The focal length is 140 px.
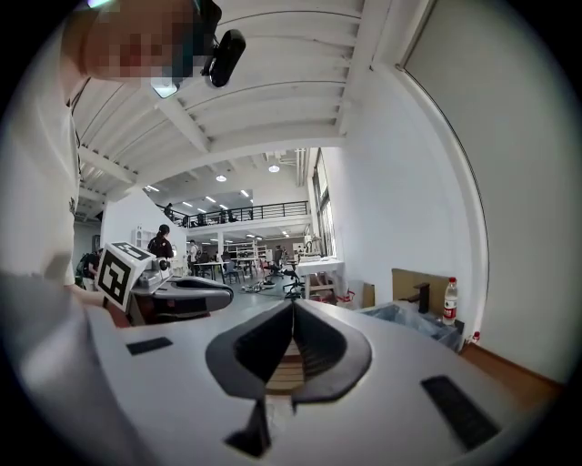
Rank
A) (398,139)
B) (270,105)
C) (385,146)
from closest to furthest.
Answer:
(398,139)
(385,146)
(270,105)

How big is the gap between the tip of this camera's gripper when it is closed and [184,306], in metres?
0.125

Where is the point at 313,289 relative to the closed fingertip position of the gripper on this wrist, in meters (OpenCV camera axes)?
(0.274, 0.725, 1.656)

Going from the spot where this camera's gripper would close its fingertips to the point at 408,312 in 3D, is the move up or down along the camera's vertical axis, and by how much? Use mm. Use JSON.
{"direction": "down", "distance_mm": 443}

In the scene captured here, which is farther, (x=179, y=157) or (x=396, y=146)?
(x=179, y=157)

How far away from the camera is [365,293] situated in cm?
151.8

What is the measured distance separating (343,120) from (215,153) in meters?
1.804

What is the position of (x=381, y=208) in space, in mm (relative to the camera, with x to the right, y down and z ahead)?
(842, -224, 1176)

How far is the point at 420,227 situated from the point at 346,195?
1436mm

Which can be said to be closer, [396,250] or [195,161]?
[396,250]

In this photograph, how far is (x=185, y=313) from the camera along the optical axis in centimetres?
12.2

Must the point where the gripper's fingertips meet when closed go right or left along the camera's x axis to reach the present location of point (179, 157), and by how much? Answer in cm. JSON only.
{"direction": "left", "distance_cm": 185.4}

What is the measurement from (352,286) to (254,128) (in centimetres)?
251.7

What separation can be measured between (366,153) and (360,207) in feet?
2.161

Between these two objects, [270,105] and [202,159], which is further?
[202,159]

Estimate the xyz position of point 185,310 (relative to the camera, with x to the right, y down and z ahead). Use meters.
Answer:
(-0.127, 0.092, 0.123)

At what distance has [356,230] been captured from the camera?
1.801 meters

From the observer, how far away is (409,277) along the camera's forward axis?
802 millimetres

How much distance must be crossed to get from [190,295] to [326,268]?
1.733 metres

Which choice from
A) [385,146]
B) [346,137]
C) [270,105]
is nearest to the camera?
[385,146]

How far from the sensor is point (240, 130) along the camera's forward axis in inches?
64.25

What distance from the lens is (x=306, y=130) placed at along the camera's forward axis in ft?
5.487

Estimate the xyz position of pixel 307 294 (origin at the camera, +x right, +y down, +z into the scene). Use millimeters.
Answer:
(194, 842, 1759)

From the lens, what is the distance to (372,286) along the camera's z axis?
1.401 meters

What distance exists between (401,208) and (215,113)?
224.8 centimetres

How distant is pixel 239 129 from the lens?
1.611m

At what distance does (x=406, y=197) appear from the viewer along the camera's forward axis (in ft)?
2.726
